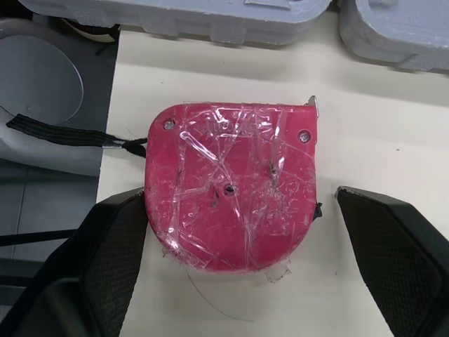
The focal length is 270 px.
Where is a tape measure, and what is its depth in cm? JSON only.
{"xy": [231, 182], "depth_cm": 8.6}
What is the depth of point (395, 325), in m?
0.070
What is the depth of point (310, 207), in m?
0.085
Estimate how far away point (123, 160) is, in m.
0.101
